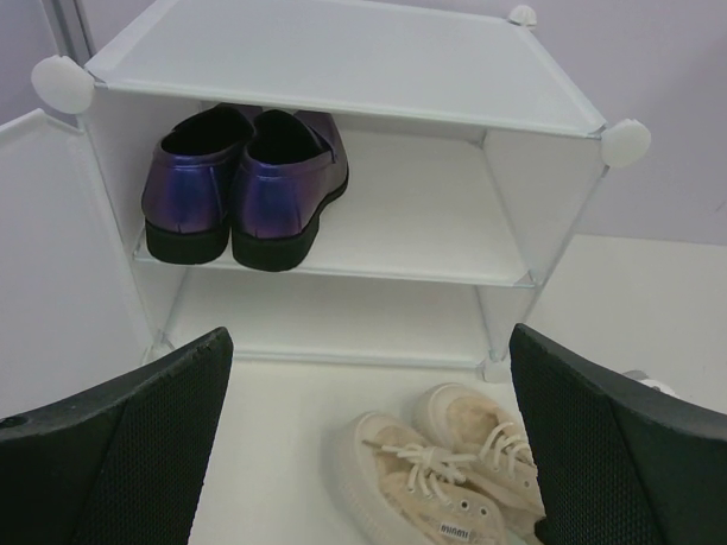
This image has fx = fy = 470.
> Range to point (627,422)?
a) 13.2 centimeters
b) 22.4 centimeters
c) 7.8 centimeters
d) 4.6 centimeters
c)
> Straight-line distance, point (117,83) to point (627,422)?
a) 144.0 centimeters
b) 36.6 centimeters
c) 57.8 centimeters
d) 91.2 centimeters
b)
> How much is the distance from point (453,168) to point (581,157)?
a) 12.1 centimeters
b) 23.6 centimeters
b)
> What depth does the camera see point (581,157) at?
a) 70.2 centimeters
b) 40.1 centimeters
b)
> Estimate the distance that separates point (18,58) and point (280,139).
a) 13.6 centimeters
b) 30.0 centimeters
c) 20.2 centimeters
d) 44.6 centimeters
b)
> hey which is further back, point (715,422) or point (453,168)
a) point (715,422)
b) point (453,168)
b)
> From where the camera sits, does point (18,58) lie nearer than point (117,83)?
a) No
b) Yes
a)
